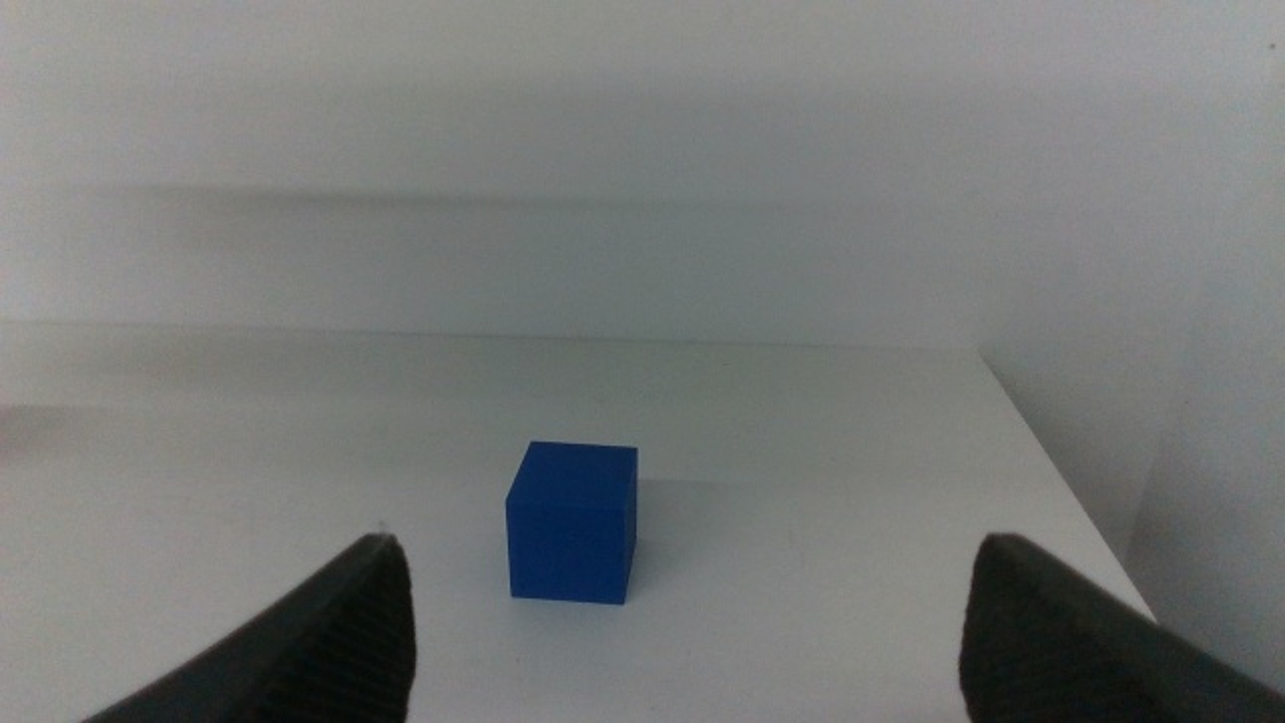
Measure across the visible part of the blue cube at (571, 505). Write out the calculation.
True span ≈ 6.8 cm
Edge pixels: (566, 598), (575, 444)
Apparent span = √((575 - 566)² + (598 - 444)²) = 154 px
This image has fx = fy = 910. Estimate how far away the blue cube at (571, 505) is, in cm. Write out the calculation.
Distance from the camera = focal length · true span / apparent span = 910 · 6.8 / 154 = 40.2 cm
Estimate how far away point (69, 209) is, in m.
0.636
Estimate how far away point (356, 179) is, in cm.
62.1
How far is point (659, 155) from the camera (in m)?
0.607
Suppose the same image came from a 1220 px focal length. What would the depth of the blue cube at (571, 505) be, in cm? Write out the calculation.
Distance from the camera = focal length · true span / apparent span = 1220 · 6.8 / 154 = 53.9 cm
